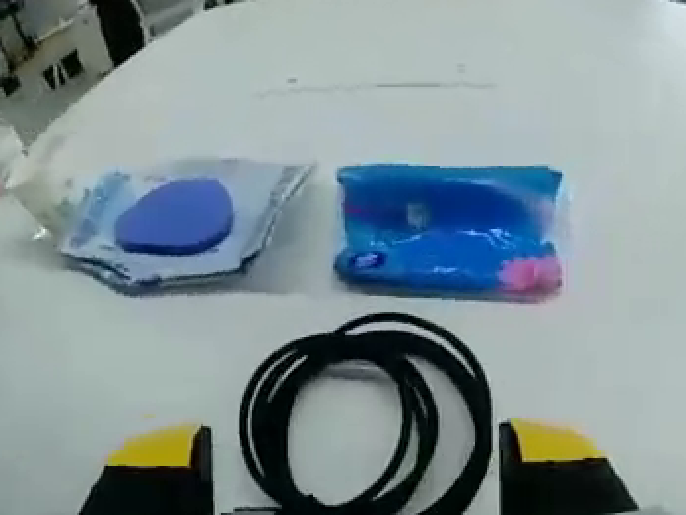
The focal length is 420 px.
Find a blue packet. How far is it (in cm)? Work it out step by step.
Location: (450, 225)
Endpoints: (344, 231), (553, 234)
Apparent span = √((553 − 344)² + (234 − 231)²) = 209 px
Real span ≈ 12.1 cm
Distance from the camera = focal length × real span / apparent span = 420 × 12.1 / 209 = 24.3 cm
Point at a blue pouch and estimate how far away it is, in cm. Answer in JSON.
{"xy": [178, 218], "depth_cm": 29.0}
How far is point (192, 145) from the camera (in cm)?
39.5
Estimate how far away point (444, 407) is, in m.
0.181
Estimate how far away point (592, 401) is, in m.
0.166
